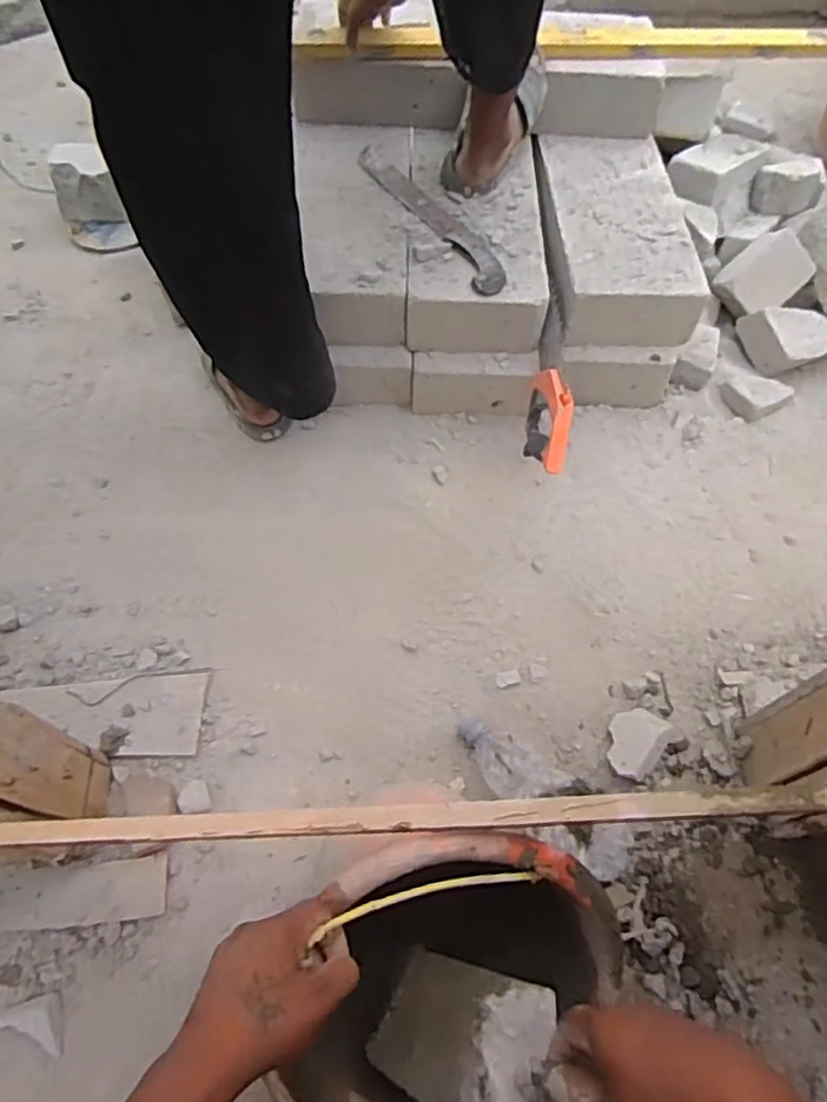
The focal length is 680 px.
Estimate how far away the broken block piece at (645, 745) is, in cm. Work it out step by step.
Opposite edges: (652, 713), (615, 773)
True size ≈ 8.8 cm
Size in the image = √((652 - 615)² + (773 - 713)²) = 70 px
Distance = focal length · true size / size in the image = 680 · 8.8 / 70 = 85.5 cm
